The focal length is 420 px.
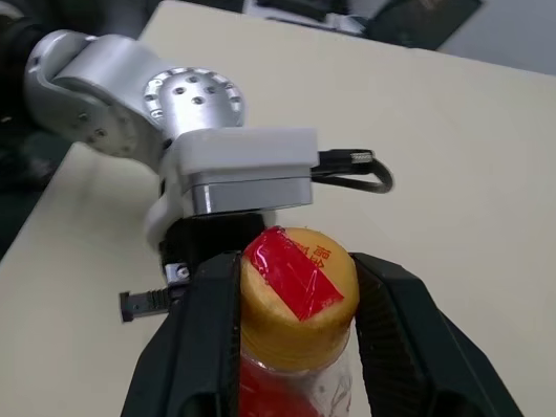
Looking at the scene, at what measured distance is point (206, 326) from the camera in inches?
2.63

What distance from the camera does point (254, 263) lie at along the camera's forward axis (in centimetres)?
9.2

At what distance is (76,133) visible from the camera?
9.20 inches

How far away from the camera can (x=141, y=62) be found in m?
0.221

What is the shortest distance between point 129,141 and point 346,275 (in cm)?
17.5

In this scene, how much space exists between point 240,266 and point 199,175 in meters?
0.049

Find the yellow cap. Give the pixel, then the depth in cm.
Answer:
(300, 284), 8.9 cm

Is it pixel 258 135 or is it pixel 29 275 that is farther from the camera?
pixel 29 275

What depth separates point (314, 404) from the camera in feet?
0.372

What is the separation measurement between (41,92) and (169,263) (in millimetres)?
124

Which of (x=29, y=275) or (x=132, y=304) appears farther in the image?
(x=29, y=275)

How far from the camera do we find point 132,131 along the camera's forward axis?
21.9cm

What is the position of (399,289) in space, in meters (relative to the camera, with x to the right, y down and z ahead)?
(0.022, 0.015, 0.076)

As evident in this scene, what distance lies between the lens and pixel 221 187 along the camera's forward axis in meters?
0.134

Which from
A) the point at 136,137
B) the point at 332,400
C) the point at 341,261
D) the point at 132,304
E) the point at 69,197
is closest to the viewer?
the point at 341,261

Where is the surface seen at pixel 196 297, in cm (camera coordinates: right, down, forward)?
(-1.4, 1.6, 7.2)

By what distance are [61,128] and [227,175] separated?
0.503 feet

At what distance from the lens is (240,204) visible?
13.6 cm
